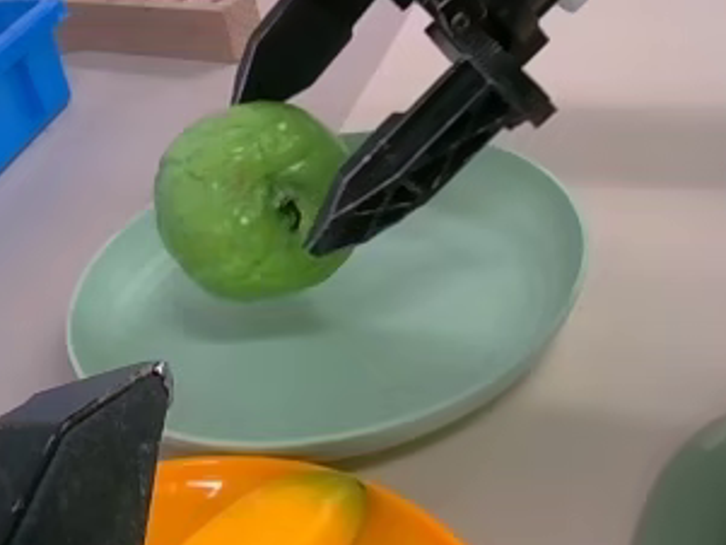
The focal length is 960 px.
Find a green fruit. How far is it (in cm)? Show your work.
Location: (249, 203)
Edges: (252, 104), (252, 300)
Size in pixels = 300 - 104 = 196 px
Physical size ≈ 6.5 cm
Depth = focal length * physical size / size in pixels = 960 * 6.5 / 196 = 31.8 cm
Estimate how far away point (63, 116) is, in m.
0.574
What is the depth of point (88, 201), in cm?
48.7
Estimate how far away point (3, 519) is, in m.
0.068
